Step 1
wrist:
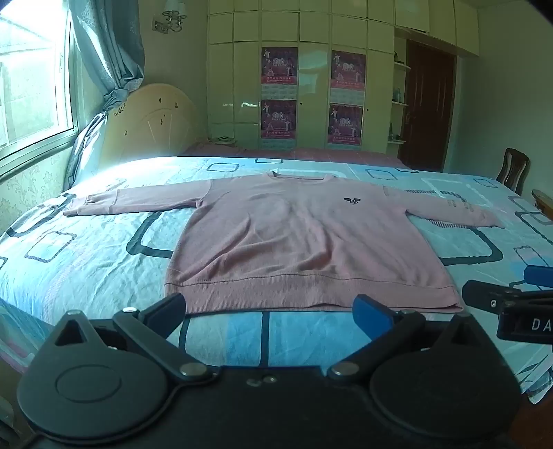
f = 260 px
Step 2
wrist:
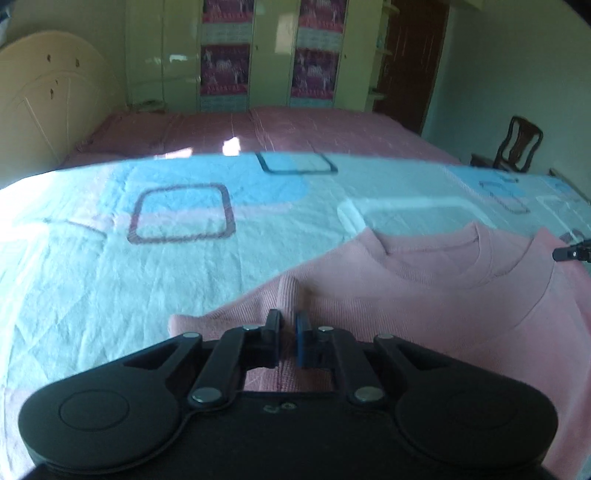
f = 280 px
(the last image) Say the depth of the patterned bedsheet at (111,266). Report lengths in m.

Close to 0.19 metres.

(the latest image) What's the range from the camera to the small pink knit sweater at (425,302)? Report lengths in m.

Depth: 0.20 metres.

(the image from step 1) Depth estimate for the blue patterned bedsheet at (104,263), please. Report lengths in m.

It's roughly 0.37 metres from the lens.

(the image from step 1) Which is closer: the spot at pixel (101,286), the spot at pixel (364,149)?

It's the spot at pixel (101,286).

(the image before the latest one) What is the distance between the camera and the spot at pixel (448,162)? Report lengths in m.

I'd estimate 3.07 metres.

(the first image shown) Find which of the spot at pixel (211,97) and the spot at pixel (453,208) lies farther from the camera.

That would be the spot at pixel (211,97).

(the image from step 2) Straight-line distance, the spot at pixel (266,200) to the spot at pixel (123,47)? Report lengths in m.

The distance is about 2.16 metres.

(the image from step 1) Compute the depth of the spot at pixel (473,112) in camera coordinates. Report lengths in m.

About 2.32 metres from the camera.

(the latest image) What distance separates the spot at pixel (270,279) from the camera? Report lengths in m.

Estimated at 0.20 metres.

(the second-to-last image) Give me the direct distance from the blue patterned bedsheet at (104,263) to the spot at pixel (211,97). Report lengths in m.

Just about 2.67 metres.

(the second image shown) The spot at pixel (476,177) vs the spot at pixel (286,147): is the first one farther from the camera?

nope

